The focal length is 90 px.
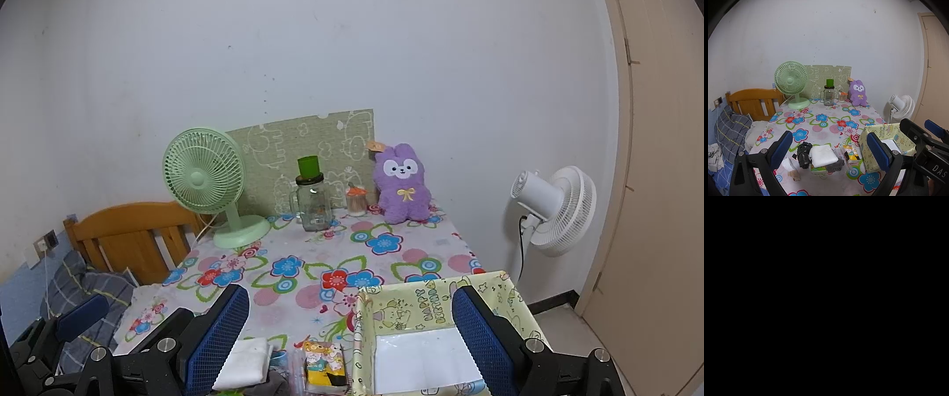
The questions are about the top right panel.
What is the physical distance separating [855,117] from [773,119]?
19.64 inches

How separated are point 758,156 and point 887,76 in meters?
0.998

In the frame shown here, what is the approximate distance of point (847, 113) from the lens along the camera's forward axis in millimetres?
585

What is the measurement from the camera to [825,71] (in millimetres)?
705

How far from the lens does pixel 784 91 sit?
53.0 cm

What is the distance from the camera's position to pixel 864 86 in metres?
0.787

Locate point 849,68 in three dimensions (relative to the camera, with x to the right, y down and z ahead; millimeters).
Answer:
(164, -304, 707)

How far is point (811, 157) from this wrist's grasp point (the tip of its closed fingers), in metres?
0.200

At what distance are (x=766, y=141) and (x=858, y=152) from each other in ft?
1.336

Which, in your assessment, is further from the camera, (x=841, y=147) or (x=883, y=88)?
(x=883, y=88)

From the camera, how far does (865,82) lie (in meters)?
0.767

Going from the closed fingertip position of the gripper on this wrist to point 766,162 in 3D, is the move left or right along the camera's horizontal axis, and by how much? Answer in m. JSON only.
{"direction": "left", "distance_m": 0.051}

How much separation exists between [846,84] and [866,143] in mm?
579

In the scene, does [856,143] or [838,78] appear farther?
[838,78]

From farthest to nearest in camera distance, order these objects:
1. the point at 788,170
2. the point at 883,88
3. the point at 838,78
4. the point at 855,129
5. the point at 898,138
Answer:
the point at 883,88
the point at 838,78
the point at 855,129
the point at 898,138
the point at 788,170

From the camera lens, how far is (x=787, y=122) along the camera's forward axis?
1.565 ft

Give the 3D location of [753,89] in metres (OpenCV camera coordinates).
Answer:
(-0.722, -0.152, 0.655)

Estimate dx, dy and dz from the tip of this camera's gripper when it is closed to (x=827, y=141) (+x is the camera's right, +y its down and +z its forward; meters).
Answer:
(-0.009, 0.119, 0.244)

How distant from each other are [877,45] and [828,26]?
448 mm

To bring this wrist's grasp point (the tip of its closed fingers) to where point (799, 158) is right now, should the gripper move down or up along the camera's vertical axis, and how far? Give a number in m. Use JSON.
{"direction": "down", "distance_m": 0.140}

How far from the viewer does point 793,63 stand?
18.00 inches

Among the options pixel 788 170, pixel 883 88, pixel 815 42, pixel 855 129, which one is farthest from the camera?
pixel 883 88

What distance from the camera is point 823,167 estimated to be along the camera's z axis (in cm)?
23.6

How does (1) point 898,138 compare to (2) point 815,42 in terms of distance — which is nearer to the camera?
(1) point 898,138

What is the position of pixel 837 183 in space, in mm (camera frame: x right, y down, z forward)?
(26, 238, 208)

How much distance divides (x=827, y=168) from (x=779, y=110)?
1.724ft

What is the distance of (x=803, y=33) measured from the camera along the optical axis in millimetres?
544
